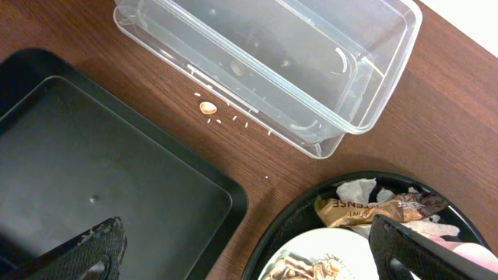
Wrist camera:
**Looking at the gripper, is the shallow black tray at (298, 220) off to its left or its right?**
right

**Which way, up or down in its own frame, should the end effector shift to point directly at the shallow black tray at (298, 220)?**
down

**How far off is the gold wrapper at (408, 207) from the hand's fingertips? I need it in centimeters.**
26.6

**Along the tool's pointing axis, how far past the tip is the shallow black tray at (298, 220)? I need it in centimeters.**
15.7

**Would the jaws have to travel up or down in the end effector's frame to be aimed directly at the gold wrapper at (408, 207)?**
down

